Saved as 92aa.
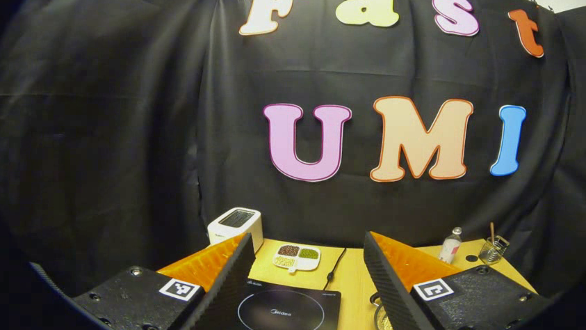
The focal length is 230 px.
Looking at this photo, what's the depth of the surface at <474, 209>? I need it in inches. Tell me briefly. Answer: 23.5 inches.
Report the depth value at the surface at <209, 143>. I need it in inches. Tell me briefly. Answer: Somewhere near 31.0 inches.
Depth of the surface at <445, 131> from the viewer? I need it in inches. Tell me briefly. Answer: Roughly 22.6 inches.
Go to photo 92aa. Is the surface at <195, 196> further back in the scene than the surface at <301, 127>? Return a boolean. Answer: True
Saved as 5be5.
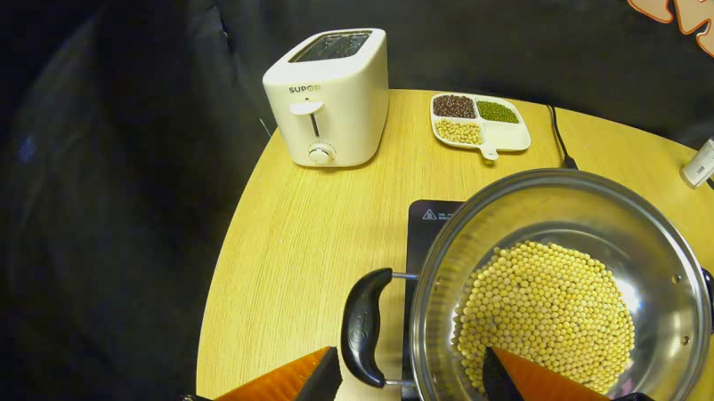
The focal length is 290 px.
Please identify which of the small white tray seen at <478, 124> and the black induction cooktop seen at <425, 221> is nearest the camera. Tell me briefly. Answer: The black induction cooktop, it seems.
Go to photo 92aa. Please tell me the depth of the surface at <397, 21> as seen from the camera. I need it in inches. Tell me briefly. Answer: About 21.5 inches.
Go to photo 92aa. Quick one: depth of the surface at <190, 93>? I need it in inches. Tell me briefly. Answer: Depth: 29.0 inches.
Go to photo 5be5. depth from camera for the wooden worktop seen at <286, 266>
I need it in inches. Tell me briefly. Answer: Approximately 12.2 inches.
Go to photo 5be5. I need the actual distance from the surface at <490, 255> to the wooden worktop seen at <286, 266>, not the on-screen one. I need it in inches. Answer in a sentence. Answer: I'd say 8.6 inches.
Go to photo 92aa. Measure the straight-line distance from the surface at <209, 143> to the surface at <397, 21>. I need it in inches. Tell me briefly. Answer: roughly 33.2 inches
